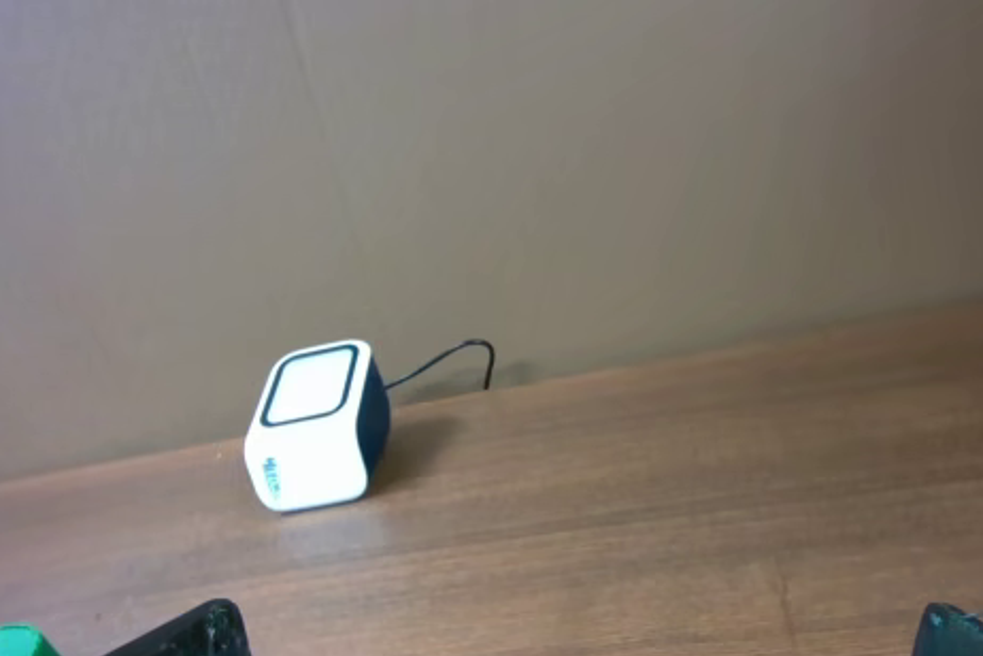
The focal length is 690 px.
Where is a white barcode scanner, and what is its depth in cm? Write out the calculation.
Position in the image: (320, 424)
Edge pixels: (246, 439), (388, 413)
Size in the image = sqrt((388 - 246)^2 + (439 - 413)^2) = 144 px
Physical size ≈ 10.9 cm
Depth = focal length * physical size / size in the image = 690 * 10.9 / 144 = 52.2 cm
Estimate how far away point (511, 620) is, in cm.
36.8
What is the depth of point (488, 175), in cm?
58.6
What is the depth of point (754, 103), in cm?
55.3
